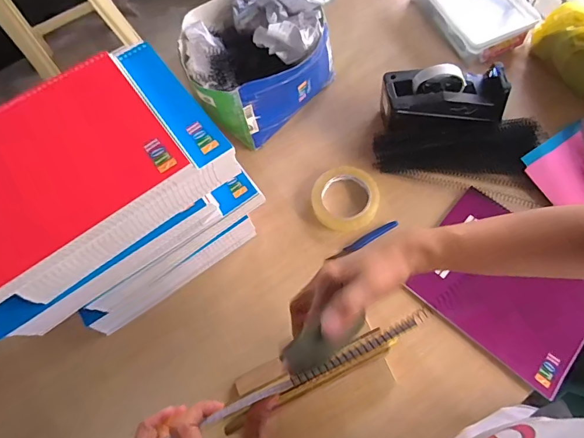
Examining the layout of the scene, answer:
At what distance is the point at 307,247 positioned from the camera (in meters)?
0.639

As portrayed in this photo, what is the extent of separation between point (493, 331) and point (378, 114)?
0.428m

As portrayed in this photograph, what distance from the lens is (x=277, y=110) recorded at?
2.224 ft

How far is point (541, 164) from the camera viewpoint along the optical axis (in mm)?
620

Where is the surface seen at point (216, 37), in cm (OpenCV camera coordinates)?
(-12.2, -30.5, 69.3)

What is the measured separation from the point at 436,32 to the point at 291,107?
365mm

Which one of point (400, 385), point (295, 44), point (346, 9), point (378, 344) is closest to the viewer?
point (378, 344)

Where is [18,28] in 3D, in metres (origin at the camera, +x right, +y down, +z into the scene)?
(-1.074, -0.767, 1.762)

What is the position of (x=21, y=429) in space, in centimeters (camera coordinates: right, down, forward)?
(-35.5, 28.0, 62.0)

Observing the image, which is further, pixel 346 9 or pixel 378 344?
pixel 346 9

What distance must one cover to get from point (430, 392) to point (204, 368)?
311 millimetres

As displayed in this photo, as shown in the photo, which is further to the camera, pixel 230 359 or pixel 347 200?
pixel 347 200

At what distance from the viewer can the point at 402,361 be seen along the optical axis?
0.552 meters

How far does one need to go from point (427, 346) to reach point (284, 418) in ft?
0.685

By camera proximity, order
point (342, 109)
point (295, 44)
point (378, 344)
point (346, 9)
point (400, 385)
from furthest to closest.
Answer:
point (346, 9) → point (342, 109) → point (295, 44) → point (400, 385) → point (378, 344)

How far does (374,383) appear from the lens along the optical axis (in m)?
0.547

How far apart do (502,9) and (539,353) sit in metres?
0.639

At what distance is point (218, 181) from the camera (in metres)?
0.495

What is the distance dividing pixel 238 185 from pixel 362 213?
201 millimetres

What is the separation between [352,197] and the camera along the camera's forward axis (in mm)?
666

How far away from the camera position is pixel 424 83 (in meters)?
0.619

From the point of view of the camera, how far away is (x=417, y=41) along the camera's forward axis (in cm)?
79.1

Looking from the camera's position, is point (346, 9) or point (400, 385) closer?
point (400, 385)
